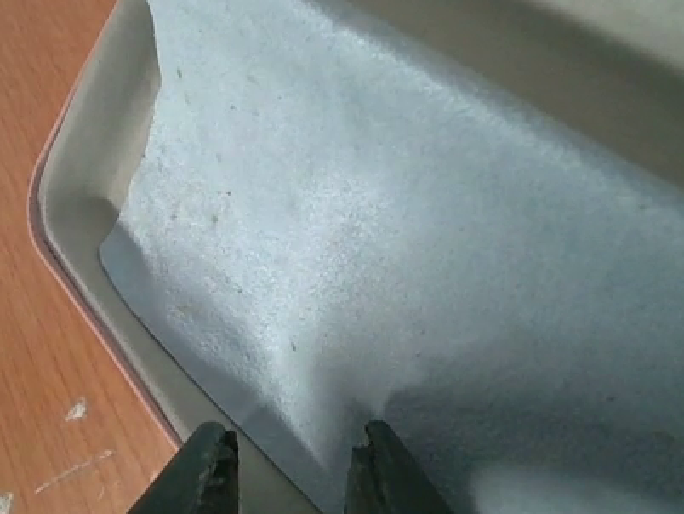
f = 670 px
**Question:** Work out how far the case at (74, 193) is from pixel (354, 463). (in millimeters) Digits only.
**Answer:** 81

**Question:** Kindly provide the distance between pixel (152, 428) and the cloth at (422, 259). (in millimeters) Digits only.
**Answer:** 72

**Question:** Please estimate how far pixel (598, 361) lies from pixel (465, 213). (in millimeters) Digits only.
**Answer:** 21

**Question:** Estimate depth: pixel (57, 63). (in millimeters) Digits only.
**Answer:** 160

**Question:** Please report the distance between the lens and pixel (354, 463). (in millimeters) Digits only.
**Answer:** 92

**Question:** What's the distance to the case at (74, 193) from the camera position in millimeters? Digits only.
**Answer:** 133

